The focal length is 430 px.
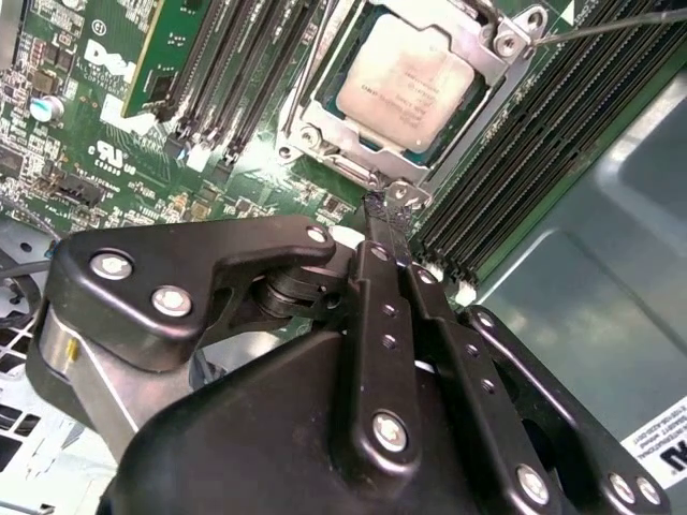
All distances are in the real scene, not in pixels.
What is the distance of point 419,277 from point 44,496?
0.596 ft

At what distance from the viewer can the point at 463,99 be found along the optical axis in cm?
16.7

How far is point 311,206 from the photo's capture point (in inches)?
7.76

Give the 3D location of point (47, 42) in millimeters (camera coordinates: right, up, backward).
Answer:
(-111, 81, -160)

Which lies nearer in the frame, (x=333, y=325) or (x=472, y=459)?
(x=472, y=459)

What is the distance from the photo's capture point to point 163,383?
7.0 centimetres

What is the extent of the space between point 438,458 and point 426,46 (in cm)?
14.1

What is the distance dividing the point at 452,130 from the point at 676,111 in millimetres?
88

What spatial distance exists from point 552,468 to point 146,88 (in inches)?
6.40

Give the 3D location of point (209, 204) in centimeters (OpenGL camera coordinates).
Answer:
(-6.1, 2.4, -19.6)

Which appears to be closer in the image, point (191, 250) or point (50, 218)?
point (191, 250)

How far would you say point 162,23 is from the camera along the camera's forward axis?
13.2cm

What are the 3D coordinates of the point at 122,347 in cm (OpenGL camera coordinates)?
(-3.5, -1.5, -6.8)

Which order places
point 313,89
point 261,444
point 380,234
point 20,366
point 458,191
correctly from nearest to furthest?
1. point 261,444
2. point 380,234
3. point 313,89
4. point 458,191
5. point 20,366

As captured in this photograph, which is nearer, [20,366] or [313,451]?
[313,451]

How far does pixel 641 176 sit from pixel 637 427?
0.323 ft

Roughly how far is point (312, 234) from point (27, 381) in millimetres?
187

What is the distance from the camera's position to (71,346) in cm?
7.1

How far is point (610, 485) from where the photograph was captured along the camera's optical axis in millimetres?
77

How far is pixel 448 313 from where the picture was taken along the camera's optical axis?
11.4 cm

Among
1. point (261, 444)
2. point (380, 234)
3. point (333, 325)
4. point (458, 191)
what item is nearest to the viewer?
point (261, 444)

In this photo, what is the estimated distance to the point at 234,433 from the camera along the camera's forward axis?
0.058 m

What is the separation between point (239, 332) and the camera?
0.104 metres
